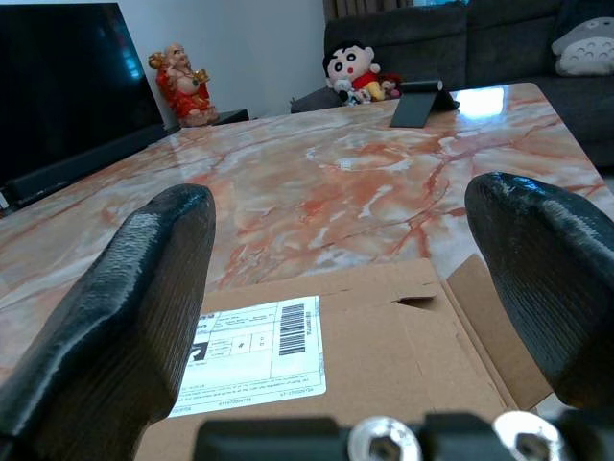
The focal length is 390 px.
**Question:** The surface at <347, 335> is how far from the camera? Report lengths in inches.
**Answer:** 9.1 inches

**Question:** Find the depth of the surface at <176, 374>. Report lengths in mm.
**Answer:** 71 millimeters

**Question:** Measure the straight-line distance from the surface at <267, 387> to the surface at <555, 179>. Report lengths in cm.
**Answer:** 32.6 centimeters

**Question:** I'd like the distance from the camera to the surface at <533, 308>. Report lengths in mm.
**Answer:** 75 millimeters

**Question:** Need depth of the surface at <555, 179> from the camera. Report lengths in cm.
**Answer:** 36.0 centimeters

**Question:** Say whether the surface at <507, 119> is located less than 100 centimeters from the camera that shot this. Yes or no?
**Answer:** yes

